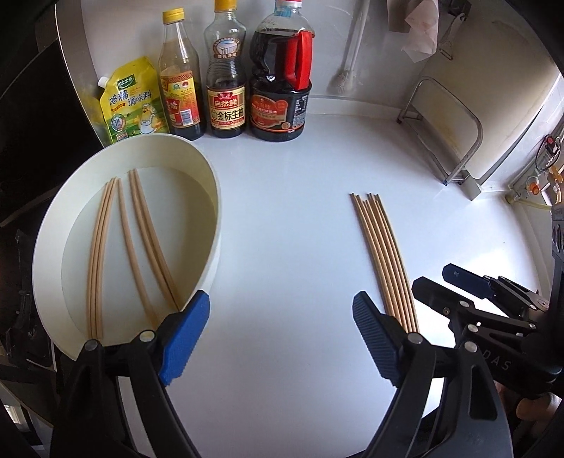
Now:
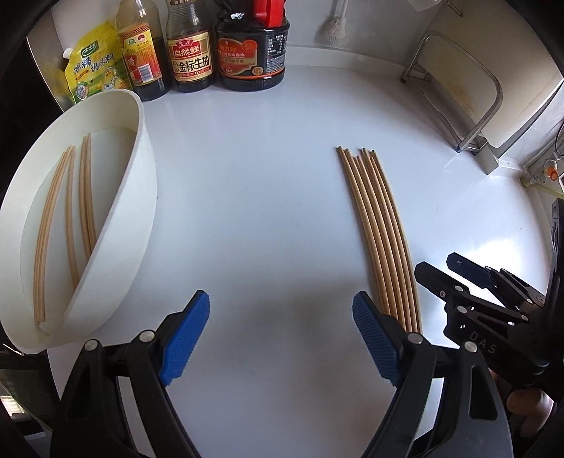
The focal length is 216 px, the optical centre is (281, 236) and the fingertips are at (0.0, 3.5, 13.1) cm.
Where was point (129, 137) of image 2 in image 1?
[181, 176]
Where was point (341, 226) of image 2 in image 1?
[354, 260]
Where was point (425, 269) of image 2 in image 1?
[424, 284]
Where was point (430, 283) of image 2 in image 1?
[432, 301]
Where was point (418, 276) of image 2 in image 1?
[417, 293]
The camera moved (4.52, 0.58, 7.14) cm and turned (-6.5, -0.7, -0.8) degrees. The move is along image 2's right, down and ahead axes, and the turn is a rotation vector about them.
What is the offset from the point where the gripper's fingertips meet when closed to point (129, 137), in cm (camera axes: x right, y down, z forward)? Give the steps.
Same point in image 1: (181, 176)
Lens distortion: too large to triangulate
Depth ≈ 18.6 cm
Right of the camera ≈ -17.7 cm
Down from the camera ≈ -11.6 cm
Offset = (right, down, depth) − fingertips = (-17.7, -11.6, 18.6) − (0.0, 3.5, 13.1) = (-17.7, -15.1, 5.5) cm
Between the fingers? no
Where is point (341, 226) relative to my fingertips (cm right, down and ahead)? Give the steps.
Same point in image 1: (354, 260)
Lens distortion: too large to triangulate
Depth ≈ 19.5 cm
Right of the camera = (x − centre x) × depth / focal length = (341 − 281) × 19.5 / 216 = 5.4 cm
Down from the camera = (y − centre y) × depth / focal length = (226 − 236) × 19.5 / 216 = -0.9 cm
Offset = (right, down, depth) − fingertips = (5.4, -0.9, 19.5) − (0.0, 3.5, 13.1) = (5.4, -4.4, 6.4) cm
Between the fingers? no
